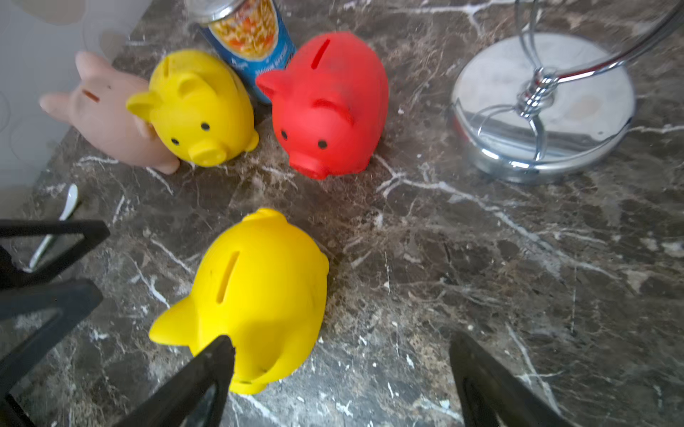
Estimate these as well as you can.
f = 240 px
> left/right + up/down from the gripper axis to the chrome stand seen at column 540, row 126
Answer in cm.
right by 17.3, up by 5.7
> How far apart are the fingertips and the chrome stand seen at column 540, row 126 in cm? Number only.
24.1
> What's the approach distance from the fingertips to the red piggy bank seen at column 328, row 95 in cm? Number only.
11.5
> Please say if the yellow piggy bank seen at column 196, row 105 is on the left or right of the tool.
left
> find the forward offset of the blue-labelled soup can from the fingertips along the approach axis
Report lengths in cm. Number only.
22.4
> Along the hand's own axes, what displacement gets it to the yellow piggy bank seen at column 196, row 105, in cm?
left by 13.9, up by 7.1, forward by 18.1
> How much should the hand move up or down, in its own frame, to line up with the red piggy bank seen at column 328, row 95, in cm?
up by 8.1
